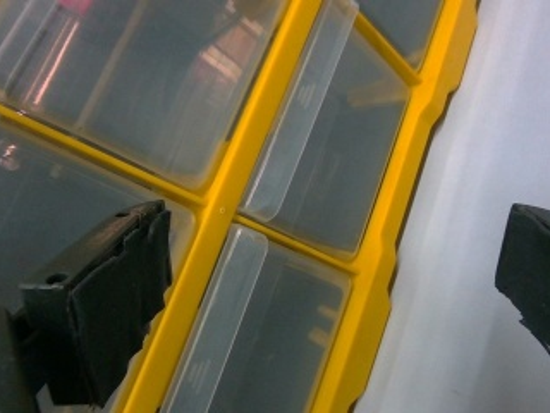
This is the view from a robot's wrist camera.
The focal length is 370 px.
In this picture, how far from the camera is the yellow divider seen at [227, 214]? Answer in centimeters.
15.4 cm.

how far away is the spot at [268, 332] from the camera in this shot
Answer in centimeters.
17.3 cm.

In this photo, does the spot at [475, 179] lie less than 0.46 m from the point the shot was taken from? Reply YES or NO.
YES.

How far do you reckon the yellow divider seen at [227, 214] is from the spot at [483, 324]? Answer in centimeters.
12.5 cm.

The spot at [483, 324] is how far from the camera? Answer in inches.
6.4 in.

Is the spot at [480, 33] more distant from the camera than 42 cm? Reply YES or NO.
NO.

